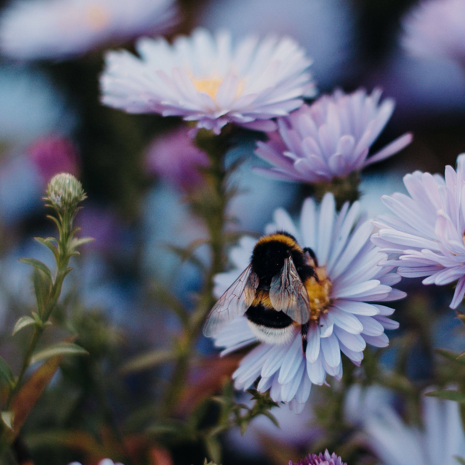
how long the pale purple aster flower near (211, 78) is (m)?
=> About 0.034 m.
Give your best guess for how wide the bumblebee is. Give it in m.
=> Around 0.015 m across.
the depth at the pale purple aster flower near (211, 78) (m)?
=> Somewhere near 0.199 m.
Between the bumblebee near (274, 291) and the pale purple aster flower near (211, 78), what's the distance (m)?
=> The distance is about 0.047 m.
